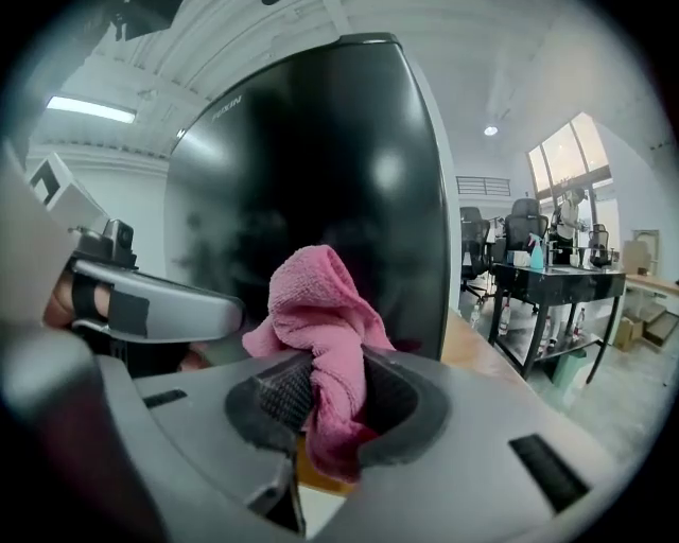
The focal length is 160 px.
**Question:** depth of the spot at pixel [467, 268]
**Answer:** The depth is 157.5 cm.

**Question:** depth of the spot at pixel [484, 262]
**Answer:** The depth is 148.7 cm.

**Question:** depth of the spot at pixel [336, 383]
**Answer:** The depth is 7.8 cm.

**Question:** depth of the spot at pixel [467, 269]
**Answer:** The depth is 157.5 cm.

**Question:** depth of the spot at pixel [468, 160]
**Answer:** The depth is 427.2 cm.

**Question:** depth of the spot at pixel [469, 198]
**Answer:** The depth is 490.6 cm.

